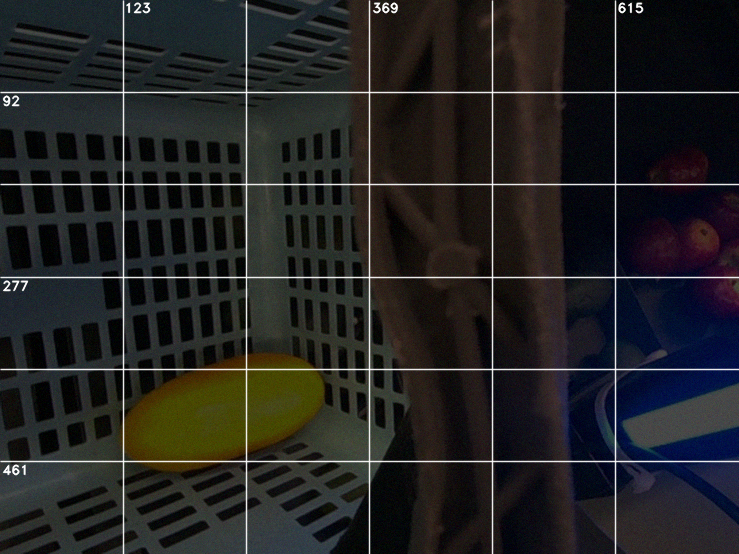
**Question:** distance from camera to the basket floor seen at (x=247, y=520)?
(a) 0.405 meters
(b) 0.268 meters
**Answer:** (b) 0.268 meters

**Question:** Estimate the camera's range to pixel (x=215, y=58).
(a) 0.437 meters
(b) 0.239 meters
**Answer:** (b) 0.239 meters

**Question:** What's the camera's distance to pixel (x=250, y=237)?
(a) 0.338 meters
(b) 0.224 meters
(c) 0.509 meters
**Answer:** (a) 0.338 meters

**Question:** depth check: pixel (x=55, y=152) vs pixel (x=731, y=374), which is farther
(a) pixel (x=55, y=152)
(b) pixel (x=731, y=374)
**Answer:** (a) pixel (x=55, y=152)

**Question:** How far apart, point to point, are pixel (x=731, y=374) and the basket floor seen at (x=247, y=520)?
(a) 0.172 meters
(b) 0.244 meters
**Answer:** (b) 0.244 meters

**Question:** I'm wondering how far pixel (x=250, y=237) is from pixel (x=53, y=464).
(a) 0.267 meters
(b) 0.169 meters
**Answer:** (b) 0.169 meters

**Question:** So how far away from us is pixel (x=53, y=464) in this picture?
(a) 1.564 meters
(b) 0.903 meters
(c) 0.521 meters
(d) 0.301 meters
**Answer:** (d) 0.301 meters

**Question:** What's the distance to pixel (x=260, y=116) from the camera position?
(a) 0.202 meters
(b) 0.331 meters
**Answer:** (b) 0.331 meters

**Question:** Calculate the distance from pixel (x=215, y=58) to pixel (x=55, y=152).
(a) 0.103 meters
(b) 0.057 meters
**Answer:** (a) 0.103 meters

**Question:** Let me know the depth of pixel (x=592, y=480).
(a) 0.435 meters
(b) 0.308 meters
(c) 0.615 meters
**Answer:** (b) 0.308 meters

